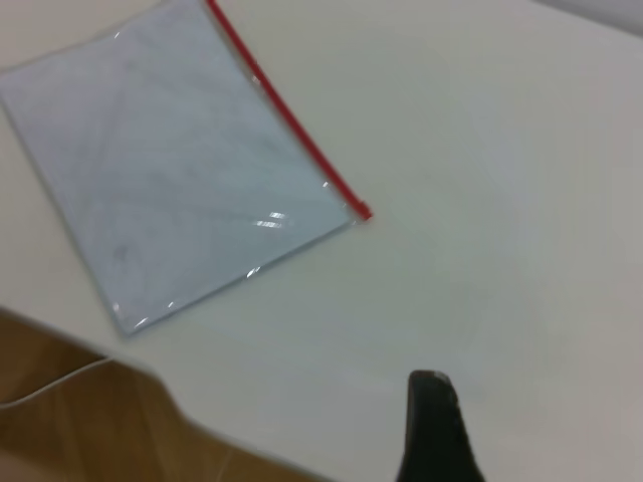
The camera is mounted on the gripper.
The spot at pixel [517, 53] lies at roughly sixty-seven centimetres from the camera.
The z-distance from the camera to the bag at [181, 171] is fifty-six centimetres.
By my estimate, the wooden floor at [60, 403] is one hundred twenty-seven centimetres from the camera.
Comparing how far the spot at pixel [614, 262] and the spot at pixel [581, 73] are from the camera, the farther is the spot at pixel [581, 73].
Of the spot at pixel [532, 152] and the spot at pixel [240, 353], the lower depth value goes to the spot at pixel [240, 353].
The distance of the bag at [181, 171] from the wooden floor at [60, 403] is about ninety-one centimetres.
The spot at pixel [581, 73] and the spot at pixel [532, 152] are thirteen centimetres apart.
